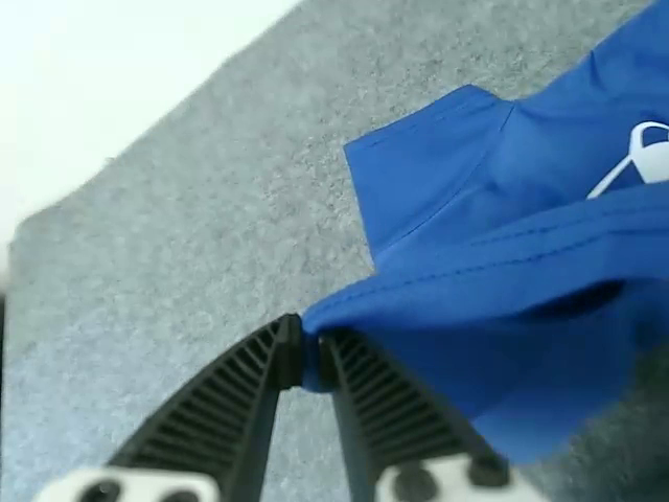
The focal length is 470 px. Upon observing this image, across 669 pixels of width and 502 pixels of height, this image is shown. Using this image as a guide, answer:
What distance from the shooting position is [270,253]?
1.251 feet

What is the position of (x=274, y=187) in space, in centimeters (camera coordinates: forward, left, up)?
(40.5, 5.0, 5.5)

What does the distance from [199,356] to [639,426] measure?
301 mm

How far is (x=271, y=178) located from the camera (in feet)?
1.346

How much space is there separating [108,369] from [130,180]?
0.682 feet

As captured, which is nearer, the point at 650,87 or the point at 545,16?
the point at 650,87

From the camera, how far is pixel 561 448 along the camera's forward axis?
0.789 feet

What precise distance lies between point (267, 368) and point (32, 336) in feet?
1.705

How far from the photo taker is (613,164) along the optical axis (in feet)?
0.808

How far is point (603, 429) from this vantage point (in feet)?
0.770

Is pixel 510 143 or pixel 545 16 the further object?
pixel 545 16

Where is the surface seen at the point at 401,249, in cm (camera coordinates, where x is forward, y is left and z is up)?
(29.9, -4.4, 0.2)

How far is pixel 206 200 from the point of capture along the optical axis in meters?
0.445

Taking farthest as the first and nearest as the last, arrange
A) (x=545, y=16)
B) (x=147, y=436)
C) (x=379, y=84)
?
(x=379, y=84) > (x=545, y=16) > (x=147, y=436)

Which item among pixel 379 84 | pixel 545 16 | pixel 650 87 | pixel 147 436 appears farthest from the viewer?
pixel 379 84

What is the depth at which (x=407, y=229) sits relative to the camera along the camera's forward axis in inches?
11.97

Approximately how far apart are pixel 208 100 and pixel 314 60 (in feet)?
0.431

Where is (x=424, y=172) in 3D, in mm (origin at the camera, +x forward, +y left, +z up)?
(315, -62, 54)

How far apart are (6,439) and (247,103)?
0.419 meters

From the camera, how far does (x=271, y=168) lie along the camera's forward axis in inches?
16.31

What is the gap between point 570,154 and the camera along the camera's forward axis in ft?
0.856

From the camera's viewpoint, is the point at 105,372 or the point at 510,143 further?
the point at 105,372

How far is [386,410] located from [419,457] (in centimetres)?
1.4
